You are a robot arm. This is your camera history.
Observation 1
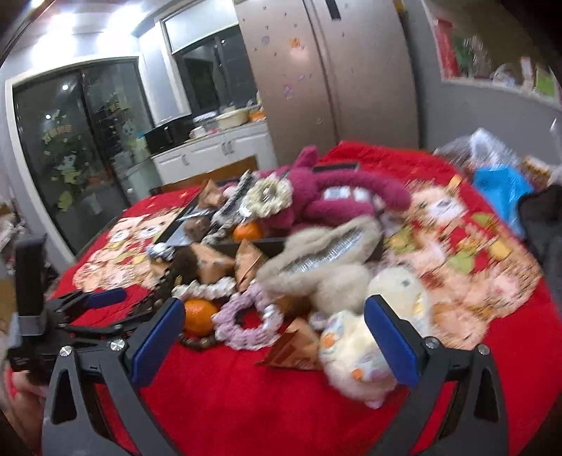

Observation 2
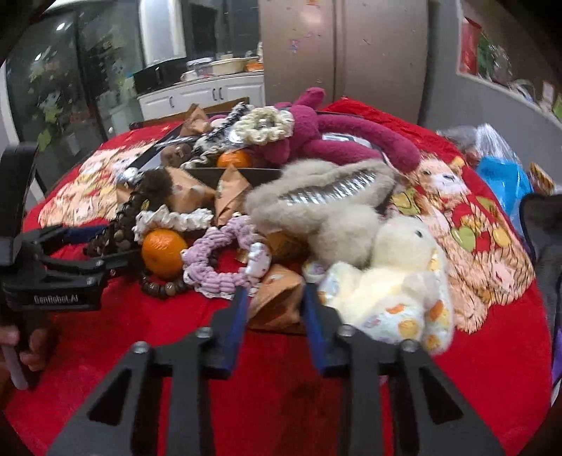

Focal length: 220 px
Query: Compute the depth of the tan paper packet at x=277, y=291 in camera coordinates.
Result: 10.7 centimetres
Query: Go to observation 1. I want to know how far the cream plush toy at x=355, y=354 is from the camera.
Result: 10.7 centimetres
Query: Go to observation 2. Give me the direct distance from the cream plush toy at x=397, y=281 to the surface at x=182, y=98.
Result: 200.8 centimetres
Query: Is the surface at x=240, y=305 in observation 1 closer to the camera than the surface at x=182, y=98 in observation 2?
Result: yes
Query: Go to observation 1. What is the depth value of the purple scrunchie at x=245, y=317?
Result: 20.3 centimetres
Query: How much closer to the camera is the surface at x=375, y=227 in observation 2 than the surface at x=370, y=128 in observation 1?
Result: 89.0 centimetres
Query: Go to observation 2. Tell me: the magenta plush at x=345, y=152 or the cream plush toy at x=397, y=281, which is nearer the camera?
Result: the cream plush toy
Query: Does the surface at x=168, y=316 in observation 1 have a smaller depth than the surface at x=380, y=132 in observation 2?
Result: yes
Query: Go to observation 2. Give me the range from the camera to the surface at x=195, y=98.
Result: 145.4 centimetres
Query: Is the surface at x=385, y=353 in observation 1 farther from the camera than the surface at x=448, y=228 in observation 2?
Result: no
